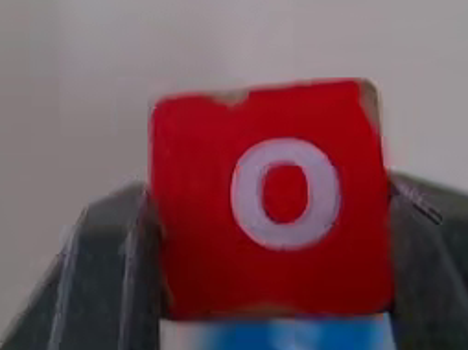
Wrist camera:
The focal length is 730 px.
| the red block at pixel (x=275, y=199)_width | 1.2 inches. |
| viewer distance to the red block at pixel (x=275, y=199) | 3.8 inches. |
